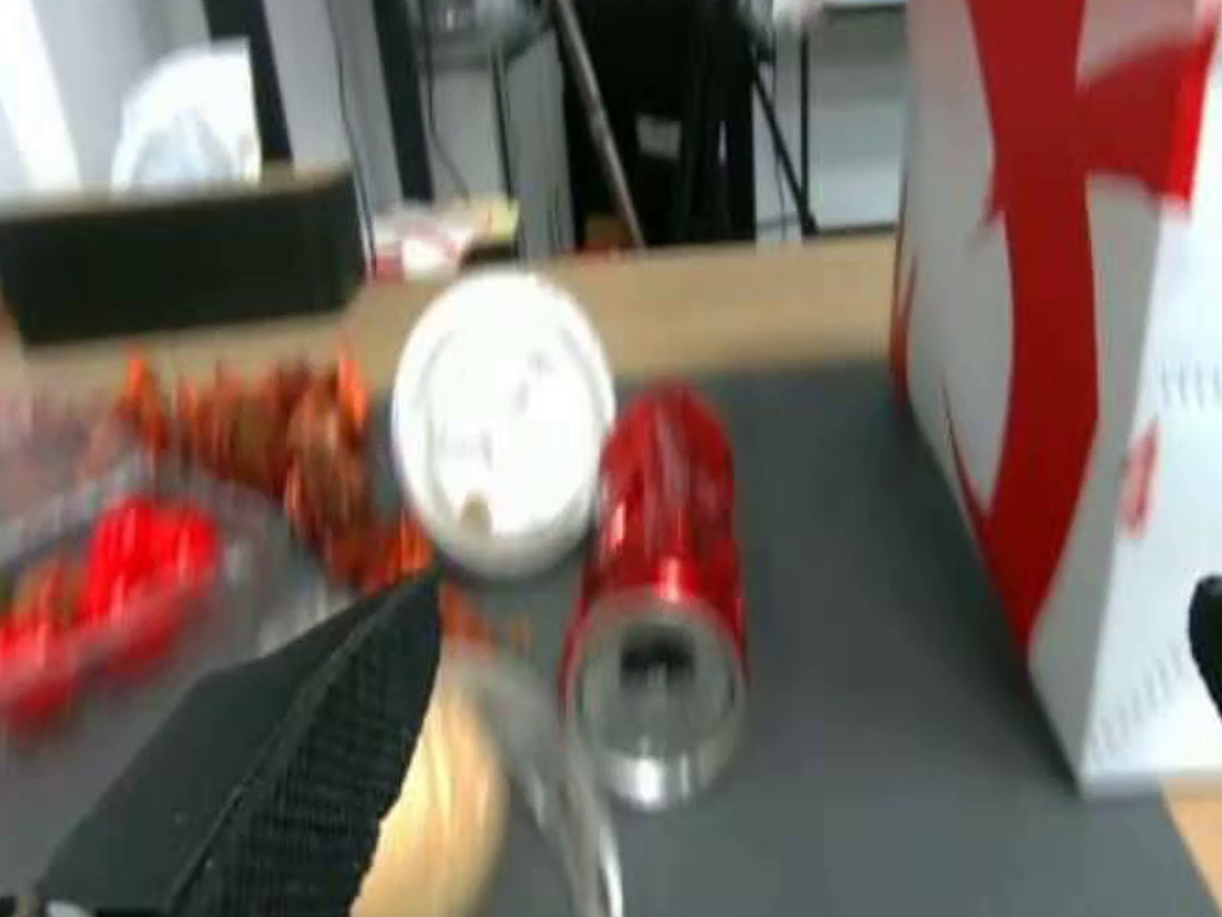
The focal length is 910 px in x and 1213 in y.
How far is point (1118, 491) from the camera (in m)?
0.238
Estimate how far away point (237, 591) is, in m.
0.373
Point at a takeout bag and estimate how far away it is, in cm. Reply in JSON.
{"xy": [1202, 103], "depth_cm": 20.2}
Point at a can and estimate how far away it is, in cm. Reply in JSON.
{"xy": [656, 640], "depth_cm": 27.6}
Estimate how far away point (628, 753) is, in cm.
28.1
